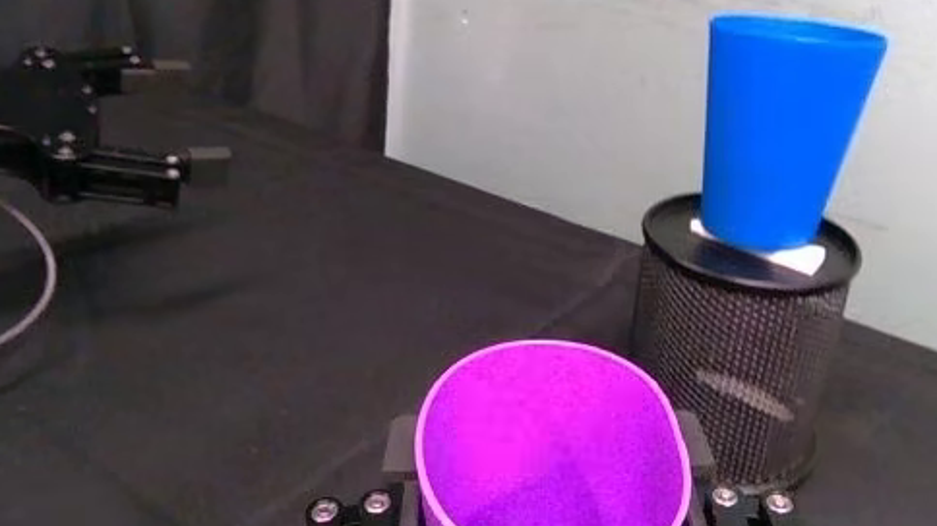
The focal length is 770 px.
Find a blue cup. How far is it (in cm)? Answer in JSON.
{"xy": [790, 80], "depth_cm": 25.8}
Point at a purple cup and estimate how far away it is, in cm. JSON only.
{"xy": [550, 447], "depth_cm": 16.7}
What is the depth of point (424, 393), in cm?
35.5
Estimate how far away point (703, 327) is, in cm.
28.2
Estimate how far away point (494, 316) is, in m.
0.425
